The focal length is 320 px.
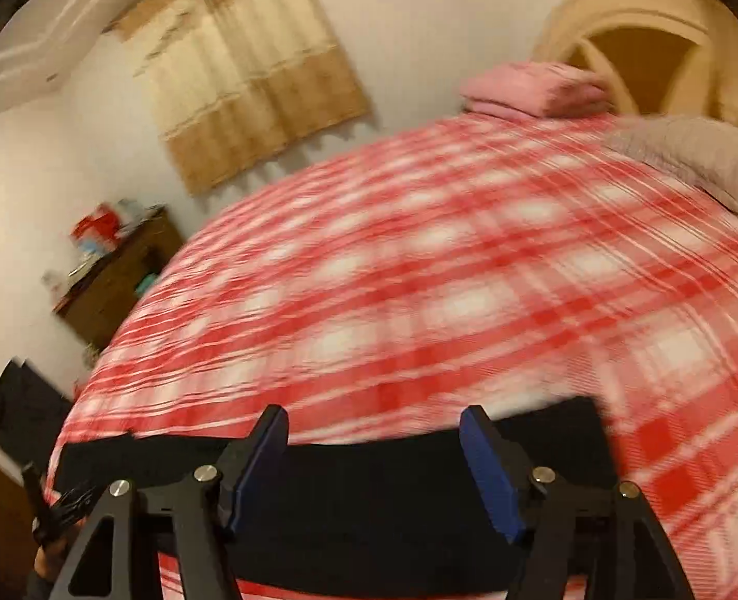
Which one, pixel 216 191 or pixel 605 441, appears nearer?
pixel 605 441

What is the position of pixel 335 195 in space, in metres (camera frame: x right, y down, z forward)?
(-0.092, -0.287, 0.841)

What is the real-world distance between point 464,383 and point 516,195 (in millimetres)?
388

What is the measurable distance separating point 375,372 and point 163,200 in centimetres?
276.4

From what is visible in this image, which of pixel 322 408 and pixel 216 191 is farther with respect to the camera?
pixel 216 191

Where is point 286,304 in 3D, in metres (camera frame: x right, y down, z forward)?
(-0.130, 0.006, 0.490)

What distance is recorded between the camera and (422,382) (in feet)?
0.914

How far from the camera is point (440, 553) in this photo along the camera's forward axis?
153 millimetres

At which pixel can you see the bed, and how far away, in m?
(447, 291), 0.374 m

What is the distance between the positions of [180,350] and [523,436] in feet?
1.904

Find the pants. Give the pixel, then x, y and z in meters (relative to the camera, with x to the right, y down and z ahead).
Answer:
[369, 519], at (0.000, 0.159, 0.192)

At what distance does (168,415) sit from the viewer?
39.3 centimetres

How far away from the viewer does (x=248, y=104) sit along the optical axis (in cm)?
176.7

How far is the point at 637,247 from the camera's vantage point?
28.9 cm

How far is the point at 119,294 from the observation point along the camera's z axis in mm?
1621

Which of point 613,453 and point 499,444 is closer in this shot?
point 499,444

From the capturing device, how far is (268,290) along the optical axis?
554 millimetres

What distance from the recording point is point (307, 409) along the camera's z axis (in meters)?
0.308

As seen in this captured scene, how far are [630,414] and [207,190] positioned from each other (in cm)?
272.1
